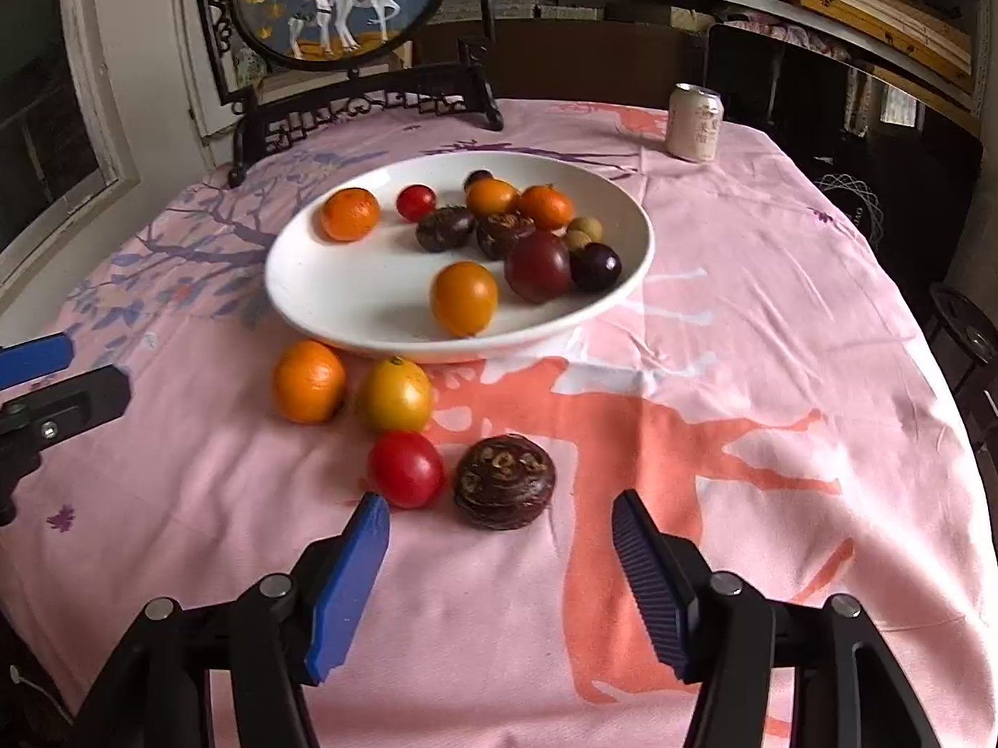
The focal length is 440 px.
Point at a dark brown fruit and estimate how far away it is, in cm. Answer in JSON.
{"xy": [504, 482], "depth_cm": 16.2}
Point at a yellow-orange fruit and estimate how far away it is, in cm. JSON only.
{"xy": [396, 394], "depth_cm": 18.3}
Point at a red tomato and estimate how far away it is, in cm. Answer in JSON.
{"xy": [407, 469], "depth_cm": 16.7}
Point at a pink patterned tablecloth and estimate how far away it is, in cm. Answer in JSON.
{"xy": [759, 365], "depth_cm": 21.9}
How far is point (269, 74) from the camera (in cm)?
109.7
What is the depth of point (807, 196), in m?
0.362
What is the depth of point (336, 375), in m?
0.198
